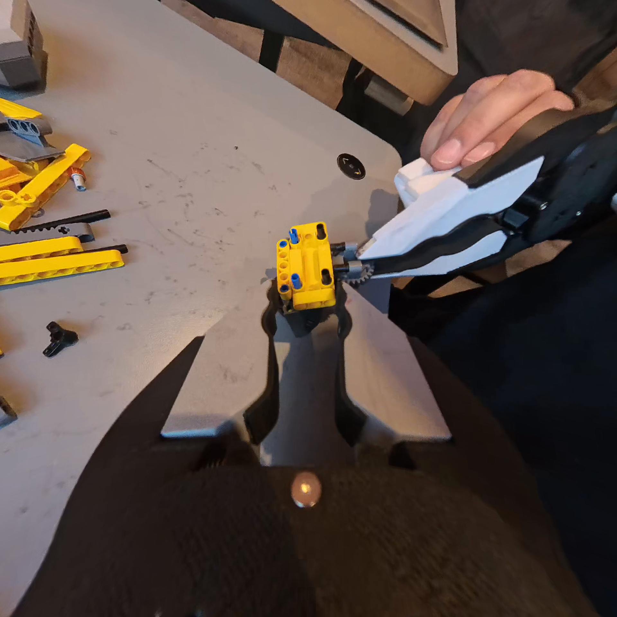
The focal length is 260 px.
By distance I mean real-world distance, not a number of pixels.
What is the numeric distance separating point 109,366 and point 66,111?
0.183 metres

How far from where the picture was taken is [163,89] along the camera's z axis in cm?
21.8

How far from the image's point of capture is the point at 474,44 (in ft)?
1.765

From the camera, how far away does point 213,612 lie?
0.037 metres

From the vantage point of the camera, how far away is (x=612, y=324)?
0.499 ft

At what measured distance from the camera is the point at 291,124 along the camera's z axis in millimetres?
265

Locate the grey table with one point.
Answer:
[173, 140]

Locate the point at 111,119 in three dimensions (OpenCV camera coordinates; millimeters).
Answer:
(-146, -140, 191)

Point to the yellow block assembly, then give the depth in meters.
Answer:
(307, 263), 0.149 meters

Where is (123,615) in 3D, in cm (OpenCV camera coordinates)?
(-2.6, 4.3, 3.7)

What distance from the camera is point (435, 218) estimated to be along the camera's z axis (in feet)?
0.451

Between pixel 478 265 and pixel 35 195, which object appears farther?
pixel 478 265

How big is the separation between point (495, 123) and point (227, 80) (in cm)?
24.3

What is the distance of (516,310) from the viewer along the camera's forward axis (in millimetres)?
198

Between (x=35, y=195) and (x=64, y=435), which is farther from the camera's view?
(x=35, y=195)

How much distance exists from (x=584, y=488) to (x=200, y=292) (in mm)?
248

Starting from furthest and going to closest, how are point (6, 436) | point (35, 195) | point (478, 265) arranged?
point (478, 265), point (35, 195), point (6, 436)

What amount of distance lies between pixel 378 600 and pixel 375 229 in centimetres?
26.0

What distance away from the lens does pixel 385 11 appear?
0.814 feet
